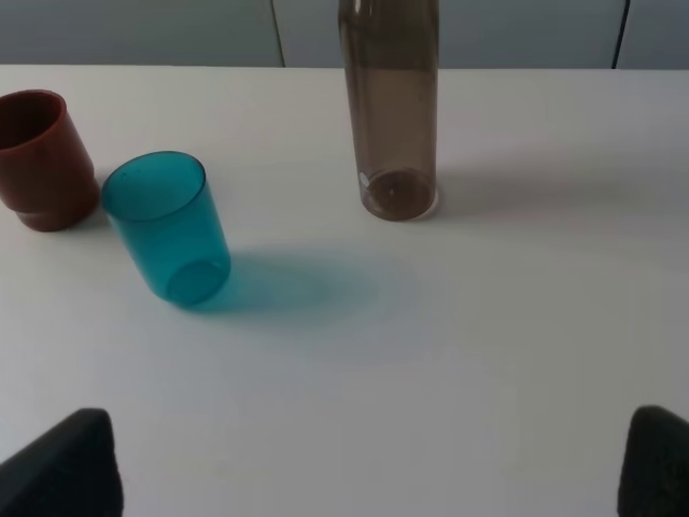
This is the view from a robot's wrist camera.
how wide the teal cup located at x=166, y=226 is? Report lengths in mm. About 63 mm, judging by the image.
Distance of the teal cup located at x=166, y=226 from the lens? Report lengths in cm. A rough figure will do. Around 41 cm.
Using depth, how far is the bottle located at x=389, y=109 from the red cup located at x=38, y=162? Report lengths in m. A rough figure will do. Roughly 0.27 m in a straight line.
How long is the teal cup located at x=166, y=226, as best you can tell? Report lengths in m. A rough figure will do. around 0.11 m
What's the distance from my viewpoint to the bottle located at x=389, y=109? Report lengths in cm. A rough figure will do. 43 cm.
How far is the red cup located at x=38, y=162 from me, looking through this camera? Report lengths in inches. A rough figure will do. The red cup located at x=38, y=162 sits about 19 in away.
